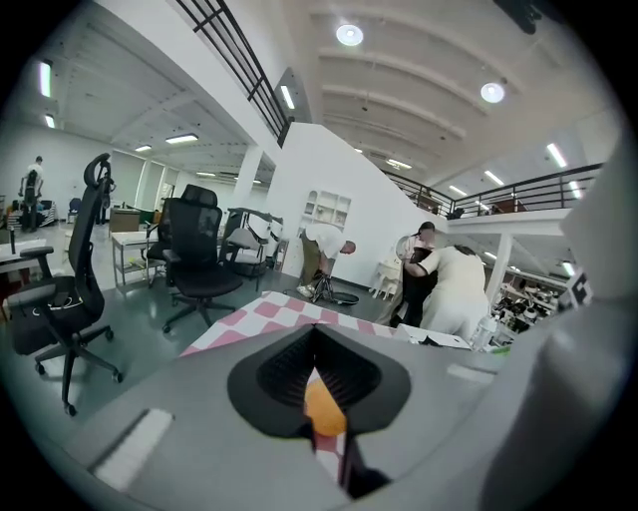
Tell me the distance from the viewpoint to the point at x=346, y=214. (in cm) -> Close to 312.8 centimetres.
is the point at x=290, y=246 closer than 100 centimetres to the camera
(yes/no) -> no
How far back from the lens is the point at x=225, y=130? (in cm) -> About 228.8 centimetres.
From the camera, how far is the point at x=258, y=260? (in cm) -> About 195.0 centimetres from the camera.
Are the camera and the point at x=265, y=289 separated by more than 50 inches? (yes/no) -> yes
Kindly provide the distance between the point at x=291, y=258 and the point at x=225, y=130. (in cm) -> It comes to 303.5 centimetres.
